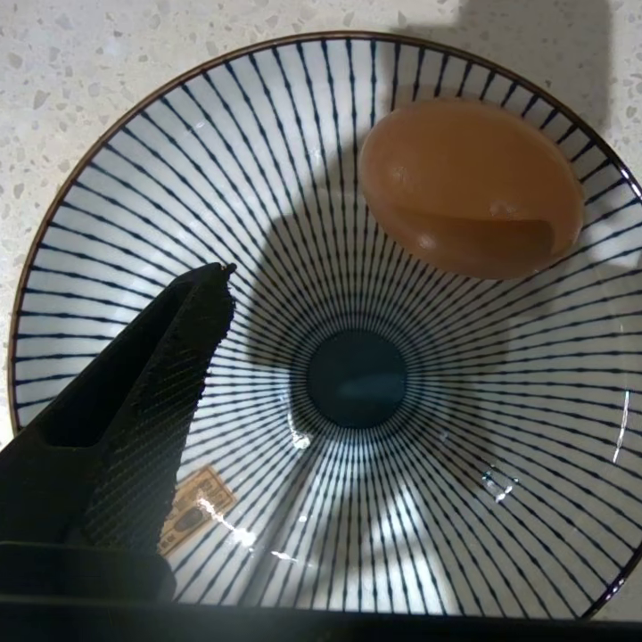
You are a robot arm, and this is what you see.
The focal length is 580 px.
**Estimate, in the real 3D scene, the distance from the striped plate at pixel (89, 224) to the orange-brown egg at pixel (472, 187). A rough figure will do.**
10 centimetres

